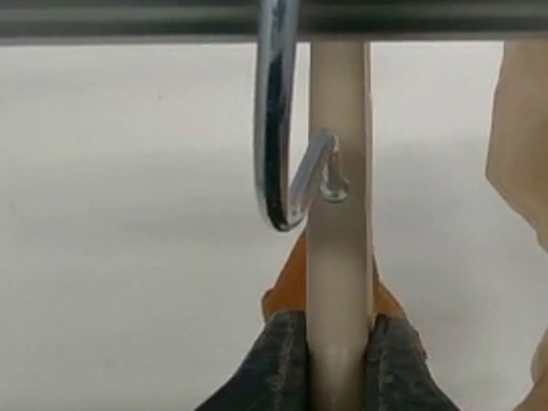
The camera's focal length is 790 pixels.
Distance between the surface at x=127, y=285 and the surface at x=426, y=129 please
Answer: about 23.0 cm
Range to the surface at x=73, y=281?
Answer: about 54.3 cm
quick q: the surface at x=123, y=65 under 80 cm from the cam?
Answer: yep
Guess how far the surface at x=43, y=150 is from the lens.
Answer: about 58.2 cm
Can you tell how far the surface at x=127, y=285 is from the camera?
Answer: about 53.8 cm
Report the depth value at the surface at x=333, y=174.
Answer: about 12.9 cm
